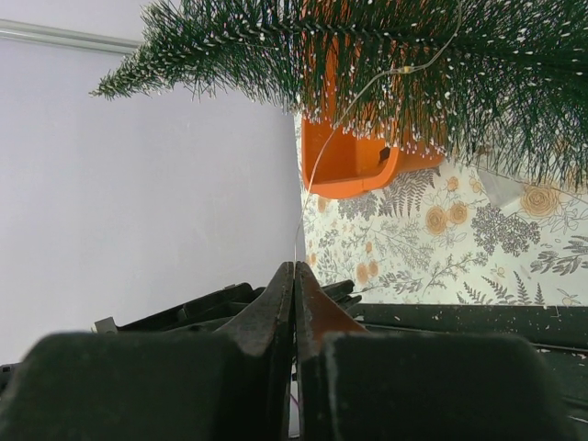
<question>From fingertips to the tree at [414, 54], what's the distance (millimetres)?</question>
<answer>I estimate 106 millimetres.</answer>
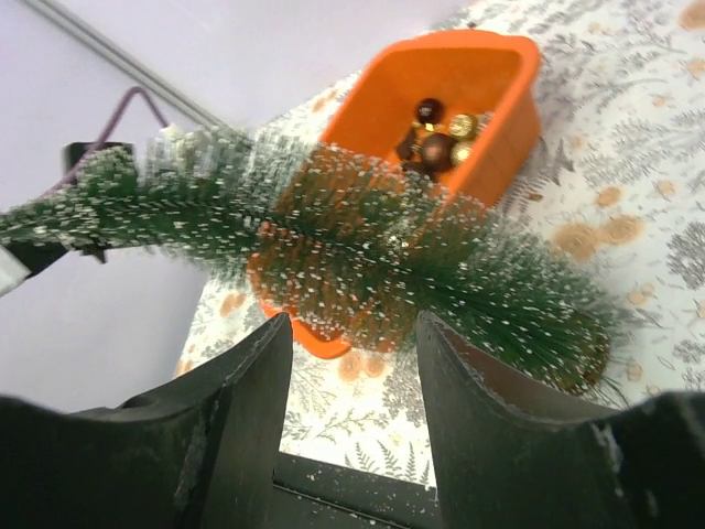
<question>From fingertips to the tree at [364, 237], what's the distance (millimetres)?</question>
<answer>I estimate 78 millimetres.</answer>
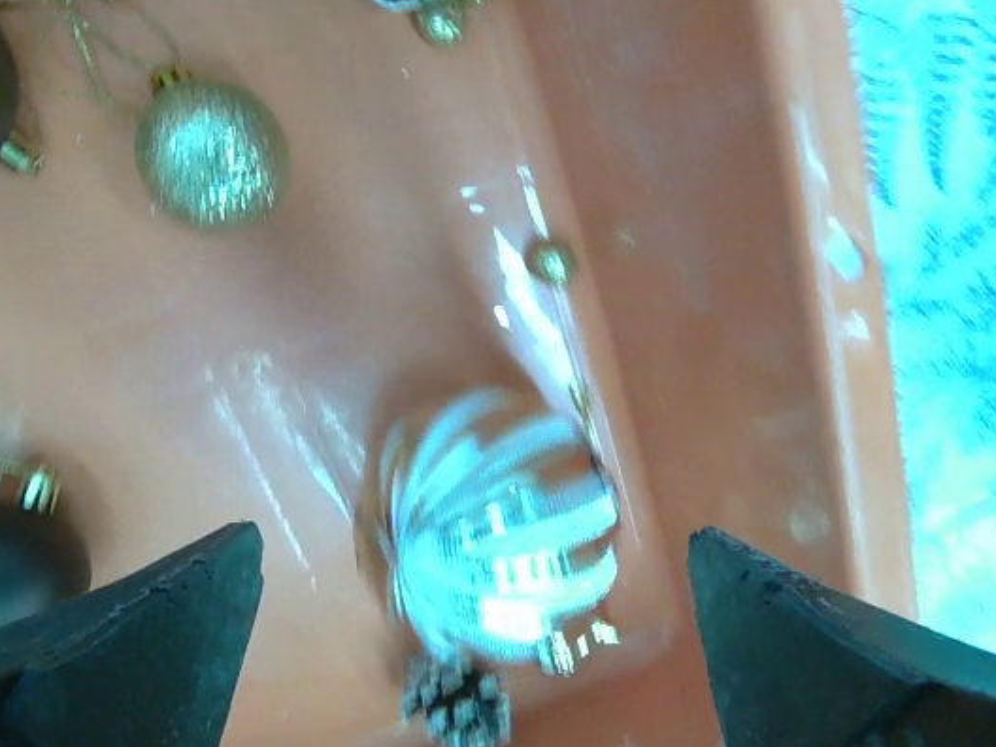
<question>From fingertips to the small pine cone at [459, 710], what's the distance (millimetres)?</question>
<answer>I estimate 119 millimetres.</answer>
